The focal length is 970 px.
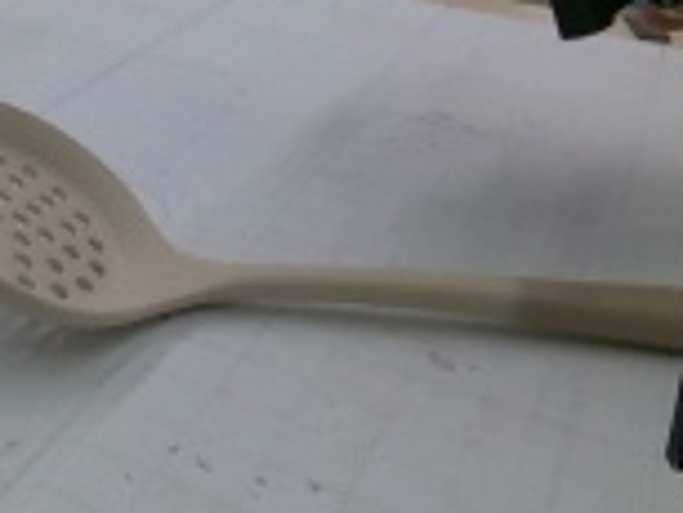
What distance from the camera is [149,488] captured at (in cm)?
25.2

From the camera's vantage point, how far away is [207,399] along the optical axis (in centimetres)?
28.7

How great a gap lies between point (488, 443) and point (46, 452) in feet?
0.408

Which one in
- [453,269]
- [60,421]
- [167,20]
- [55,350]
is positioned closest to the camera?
[60,421]

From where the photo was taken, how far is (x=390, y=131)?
1.547ft

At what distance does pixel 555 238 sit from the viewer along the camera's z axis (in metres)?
0.405

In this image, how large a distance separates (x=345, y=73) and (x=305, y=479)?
30.8 cm

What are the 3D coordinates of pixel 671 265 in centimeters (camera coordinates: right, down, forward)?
(11.9, 0.3, 40.0)

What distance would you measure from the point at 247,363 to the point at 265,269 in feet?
0.139

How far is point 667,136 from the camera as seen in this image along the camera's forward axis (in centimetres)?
51.0

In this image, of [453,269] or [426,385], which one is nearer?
[426,385]

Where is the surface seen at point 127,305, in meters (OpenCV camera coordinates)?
(-0.069, 0.016, 0.305)

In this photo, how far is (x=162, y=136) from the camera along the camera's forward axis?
1.430ft

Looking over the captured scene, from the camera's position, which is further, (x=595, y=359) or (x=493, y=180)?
(x=493, y=180)

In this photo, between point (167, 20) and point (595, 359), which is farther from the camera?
point (167, 20)

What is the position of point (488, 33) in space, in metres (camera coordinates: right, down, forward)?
(0.085, -0.136, 0.616)

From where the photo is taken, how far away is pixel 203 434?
27.3cm

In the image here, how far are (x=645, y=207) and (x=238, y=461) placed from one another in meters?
0.242

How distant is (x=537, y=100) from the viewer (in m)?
0.533

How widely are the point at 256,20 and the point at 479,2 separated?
0.537 feet

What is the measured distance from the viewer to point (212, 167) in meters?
0.417

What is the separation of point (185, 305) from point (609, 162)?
23.5 cm

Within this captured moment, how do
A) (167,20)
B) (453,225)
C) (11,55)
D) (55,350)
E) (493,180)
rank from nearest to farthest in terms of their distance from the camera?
1. (55,350)
2. (453,225)
3. (493,180)
4. (11,55)
5. (167,20)
